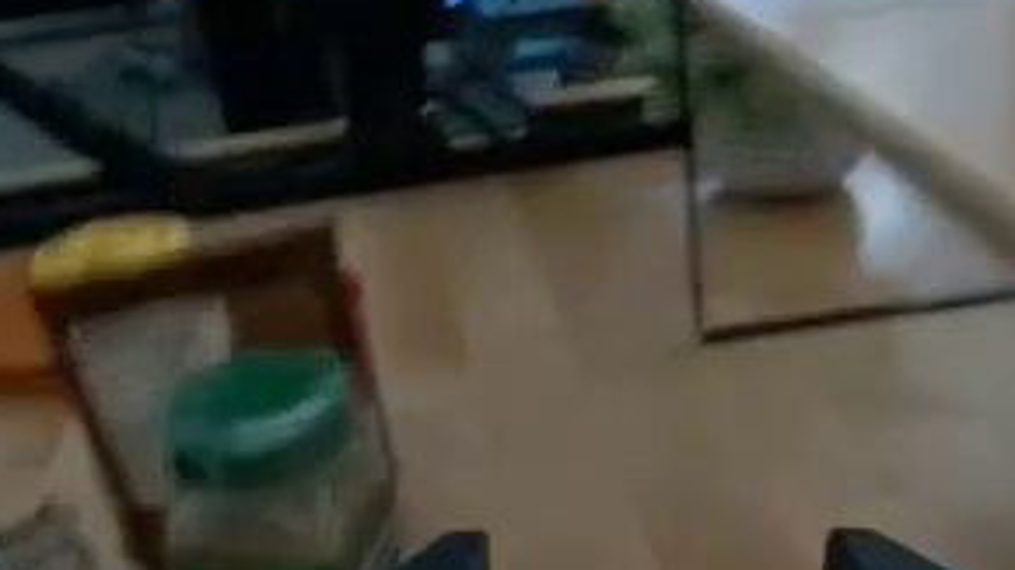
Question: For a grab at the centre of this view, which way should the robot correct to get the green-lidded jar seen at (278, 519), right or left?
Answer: left

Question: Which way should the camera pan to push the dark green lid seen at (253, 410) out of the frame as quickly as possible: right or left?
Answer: right

